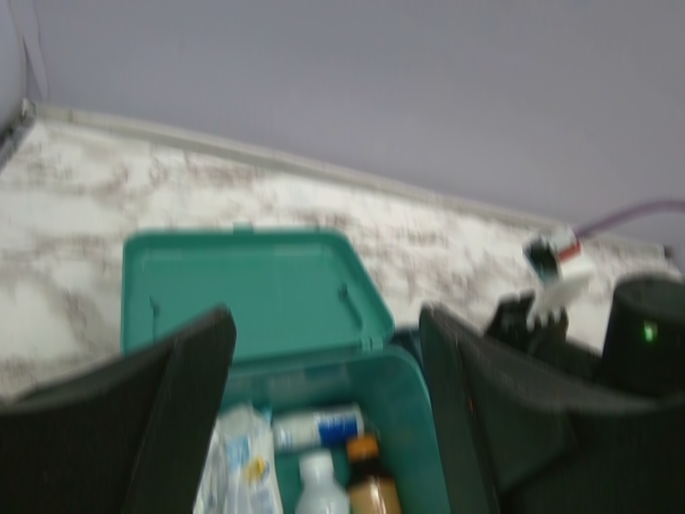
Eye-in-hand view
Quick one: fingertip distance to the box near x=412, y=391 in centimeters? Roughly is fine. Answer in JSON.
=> {"estimate_cm": 22}
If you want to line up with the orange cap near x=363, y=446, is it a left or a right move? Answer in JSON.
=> {"estimate": "right"}
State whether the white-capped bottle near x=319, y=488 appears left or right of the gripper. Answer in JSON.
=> {"estimate": "left"}
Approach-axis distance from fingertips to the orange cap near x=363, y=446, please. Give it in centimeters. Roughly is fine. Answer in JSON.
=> {"estimate_cm": 3}
